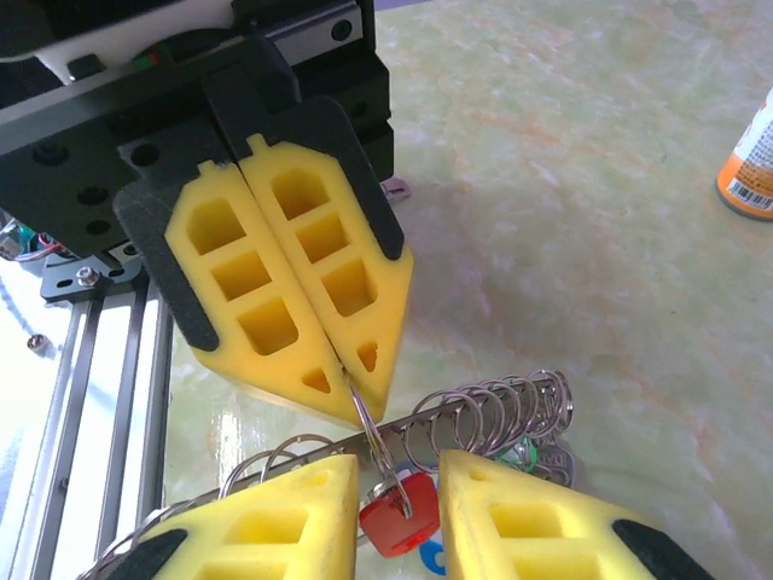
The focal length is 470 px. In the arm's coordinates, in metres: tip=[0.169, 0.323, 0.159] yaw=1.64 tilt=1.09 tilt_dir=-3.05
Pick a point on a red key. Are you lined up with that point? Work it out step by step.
Red key: at (393, 532)
Where the gripper would land, going straight down: (406, 508)
Gap right in the picture ≈ -0.003 m
Gap up in the picture ≈ -0.005 m
Picture right, in the arm's axes = (cos(yaw), sin(yaw)) = (cos(1.64), sin(1.64)) = (-0.069, 0.998)
Picture up, in the arm's axes = (-sin(yaw), cos(yaw)) = (-0.998, -0.069)
Move = gap right · picture right + gap up · picture up = -0.003 · (-0.069, 0.998) + (-0.005) · (-0.998, -0.069) = (0.005, -0.003) m
New position = tip + move = (0.169, 0.323) + (0.005, -0.003) = (0.174, 0.320) m
Length of the move = √(0.005² + (-0.003)²) = 0.006 m
Lined up (within 0.02 m)? 0.006 < 0.02, so yes
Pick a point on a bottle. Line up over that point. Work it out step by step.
Bottle: at (744, 180)
Where the gripper would land, going straight down: (406, 508)
Gap right in the picture ≈ 0.214 m
Gap up in the picture ≈ 0.199 m
Picture right, in the arm's axes = (cos(yaw), sin(yaw)) = (cos(1.64), sin(1.64)) = (-0.069, 0.998)
Picture up, in the arm's axes = (-sin(yaw), cos(yaw)) = (-0.998, -0.069)
Move = gap right · picture right + gap up · picture up = 0.214 · (-0.069, 0.998) + 0.199 · (-0.998, -0.069) = (-0.213, 0.200) m
New position = tip + move = (0.169, 0.323) + (-0.213, 0.200) = (-0.044, 0.523) m
Length of the move = √((-0.213)² + 0.200²) = 0.292 m
Lined up to begin with (within 0.02 m)? 0.292 ≥ 0.02, so no
